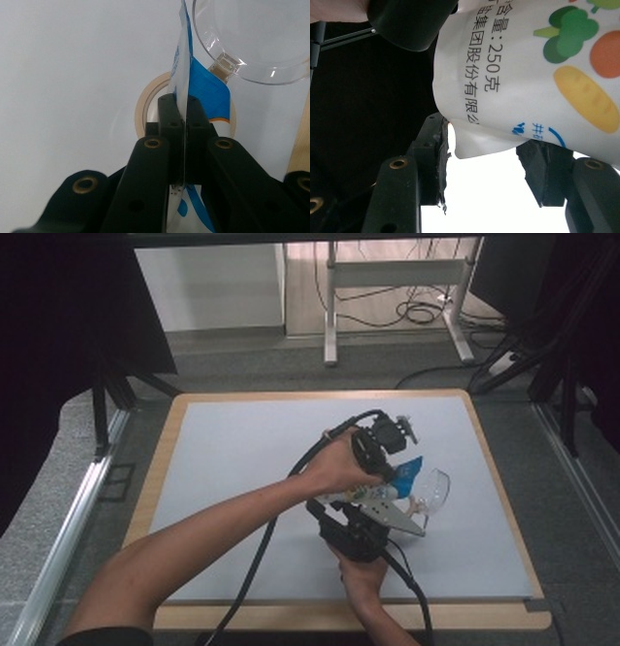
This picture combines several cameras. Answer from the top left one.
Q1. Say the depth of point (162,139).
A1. 0.082 m

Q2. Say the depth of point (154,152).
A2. 0.074 m

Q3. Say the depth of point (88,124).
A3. 0.259 m

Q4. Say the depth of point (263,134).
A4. 0.252 m

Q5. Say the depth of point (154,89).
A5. 0.167 m

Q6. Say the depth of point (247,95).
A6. 0.259 m

